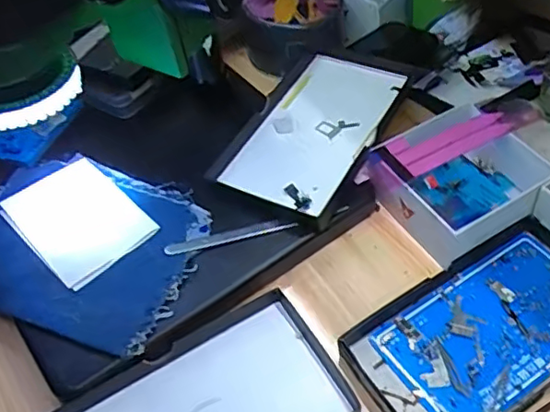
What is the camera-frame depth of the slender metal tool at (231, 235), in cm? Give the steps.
Opposite edges: (165, 253), (293, 222)
Real span across the line of sight ≈ 9.3 cm
Apparent span = √((293 − 165)² + (253 − 222)²) = 132 px
Focal length ≈ 590 px
Distance = focal length × real span ÷ apparent span = 590 × 9.3 ÷ 132 = 41.6 cm
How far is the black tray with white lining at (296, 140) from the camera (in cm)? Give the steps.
Opposite edges: (353, 53), (267, 204)
Real span across the line of sight ≈ 13.8 cm
Apparent span = √((353 − 267)² + (204 − 53)²) = 174 px
Distance = focal length × real span ÷ apparent span = 590 × 13.8 ÷ 174 = 46.8 cm
